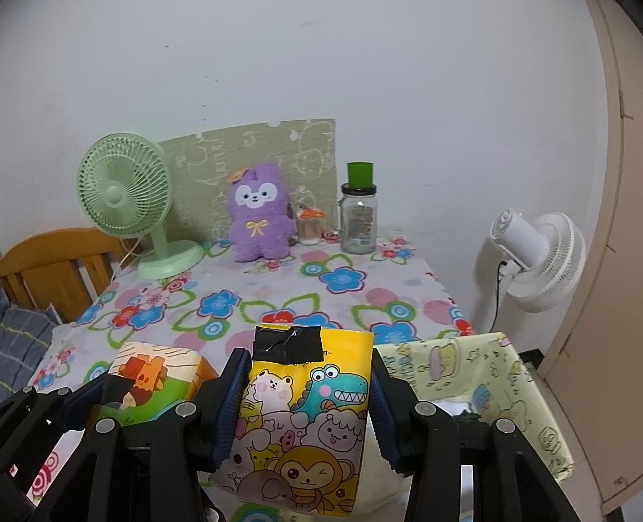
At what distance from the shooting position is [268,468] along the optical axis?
0.076 m

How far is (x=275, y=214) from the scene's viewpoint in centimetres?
57.4

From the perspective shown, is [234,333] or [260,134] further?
[260,134]

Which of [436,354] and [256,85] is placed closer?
[436,354]

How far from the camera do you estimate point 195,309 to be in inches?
17.03

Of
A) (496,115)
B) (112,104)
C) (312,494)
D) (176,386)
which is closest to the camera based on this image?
(312,494)

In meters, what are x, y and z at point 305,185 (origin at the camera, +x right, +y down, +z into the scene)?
(-0.037, -0.184, 0.663)

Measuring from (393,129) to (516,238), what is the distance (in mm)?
398

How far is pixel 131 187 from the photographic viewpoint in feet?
1.329

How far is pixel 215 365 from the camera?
0.325 meters

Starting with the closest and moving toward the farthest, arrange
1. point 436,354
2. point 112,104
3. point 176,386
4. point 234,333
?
point 176,386, point 436,354, point 234,333, point 112,104

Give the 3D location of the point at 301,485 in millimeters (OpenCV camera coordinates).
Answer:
(-6, 75, 72)

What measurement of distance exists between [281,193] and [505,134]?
644 millimetres

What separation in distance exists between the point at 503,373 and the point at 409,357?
0.310 feet

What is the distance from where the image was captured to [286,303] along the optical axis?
0.444m

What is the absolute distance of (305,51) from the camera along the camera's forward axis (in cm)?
51.3

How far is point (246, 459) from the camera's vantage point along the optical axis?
79mm

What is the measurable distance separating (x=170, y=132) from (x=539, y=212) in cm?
110.9

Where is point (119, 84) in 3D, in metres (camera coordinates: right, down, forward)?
(-0.508, -0.480, 0.477)

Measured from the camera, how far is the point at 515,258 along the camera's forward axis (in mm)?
602

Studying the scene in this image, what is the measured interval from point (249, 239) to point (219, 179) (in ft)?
0.667

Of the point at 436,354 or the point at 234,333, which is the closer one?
the point at 436,354

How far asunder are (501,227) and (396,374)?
1.885ft
